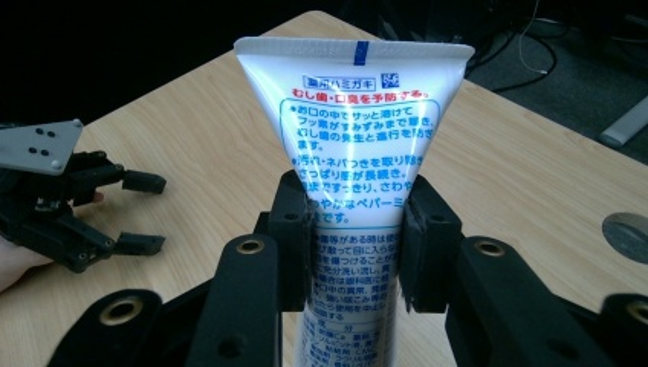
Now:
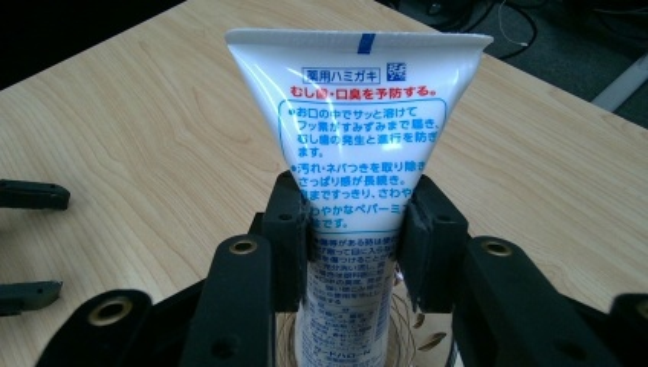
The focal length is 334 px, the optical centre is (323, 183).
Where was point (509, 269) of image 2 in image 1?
on the gripper
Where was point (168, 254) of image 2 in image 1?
[233, 225]
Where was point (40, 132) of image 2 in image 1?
[140, 141]
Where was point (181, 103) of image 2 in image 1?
[240, 121]
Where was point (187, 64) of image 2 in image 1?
[244, 93]
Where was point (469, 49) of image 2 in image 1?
moved
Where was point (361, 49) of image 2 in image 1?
moved
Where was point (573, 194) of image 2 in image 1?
[533, 190]
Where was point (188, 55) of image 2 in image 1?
[245, 86]
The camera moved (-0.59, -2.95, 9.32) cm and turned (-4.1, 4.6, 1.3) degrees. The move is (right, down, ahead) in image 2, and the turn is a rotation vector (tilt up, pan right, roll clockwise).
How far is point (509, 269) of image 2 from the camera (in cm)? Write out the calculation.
Same point in image 1: it moves with the camera, so can't triangulate
Estimated depth ≈ 6.5 cm
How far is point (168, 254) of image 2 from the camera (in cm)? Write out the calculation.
Same point in image 1: (233, 225)
Lens distortion: small
With the camera's turn undone = (233, 225) rotated by (4.1, -4.6, -1.3) degrees = (205, 204)
Disparity in y = 204 - 254 = -50 px
Pixels from centre = 204 - 183 = 21 px
Depth = (focal length * move down - pixels from centre * move ahead) / disparity = (334 * (-2.95) - 21 * 9.32) / (-50) = (-985.3 - 195.72) / (-50) = -1181.02 / (-50) = 23.6 cm
